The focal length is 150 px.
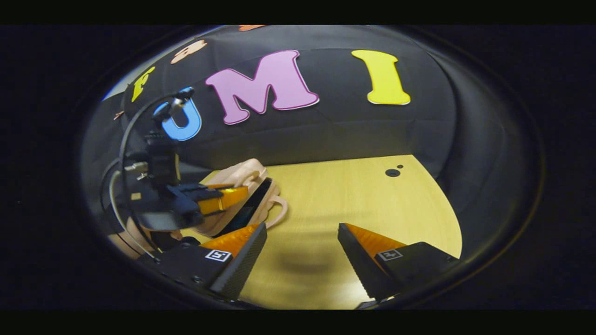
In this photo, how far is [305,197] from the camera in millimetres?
473

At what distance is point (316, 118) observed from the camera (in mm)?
475

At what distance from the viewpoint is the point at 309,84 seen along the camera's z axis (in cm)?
39.6

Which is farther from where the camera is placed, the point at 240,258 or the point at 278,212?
the point at 278,212

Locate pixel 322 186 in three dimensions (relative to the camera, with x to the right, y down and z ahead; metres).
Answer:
(0.082, 0.059, 0.498)

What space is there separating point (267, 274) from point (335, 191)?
0.34 meters

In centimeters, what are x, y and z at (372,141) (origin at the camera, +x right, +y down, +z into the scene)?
(28.1, -12.8, 51.0)

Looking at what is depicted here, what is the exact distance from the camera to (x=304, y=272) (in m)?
0.25

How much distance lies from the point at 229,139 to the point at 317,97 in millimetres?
400

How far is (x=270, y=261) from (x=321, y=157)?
0.47 m

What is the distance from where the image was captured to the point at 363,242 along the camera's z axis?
100mm

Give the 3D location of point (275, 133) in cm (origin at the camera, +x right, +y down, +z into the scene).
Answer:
(-8.6, -16.1, 53.5)

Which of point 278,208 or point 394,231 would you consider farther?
point 278,208

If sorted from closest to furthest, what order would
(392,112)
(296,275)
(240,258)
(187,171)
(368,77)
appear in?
(240,258) < (296,275) < (368,77) < (392,112) < (187,171)

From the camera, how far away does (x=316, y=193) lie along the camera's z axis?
47.4 centimetres

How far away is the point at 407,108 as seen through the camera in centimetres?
38.2

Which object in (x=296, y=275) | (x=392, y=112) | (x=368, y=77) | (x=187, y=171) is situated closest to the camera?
(x=296, y=275)

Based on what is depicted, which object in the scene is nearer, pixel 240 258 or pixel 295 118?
pixel 240 258

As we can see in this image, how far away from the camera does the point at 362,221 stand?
336 mm

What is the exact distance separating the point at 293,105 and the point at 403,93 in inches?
15.56

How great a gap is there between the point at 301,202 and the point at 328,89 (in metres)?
0.42

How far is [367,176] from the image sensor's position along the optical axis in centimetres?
48.3

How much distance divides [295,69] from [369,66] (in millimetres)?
239
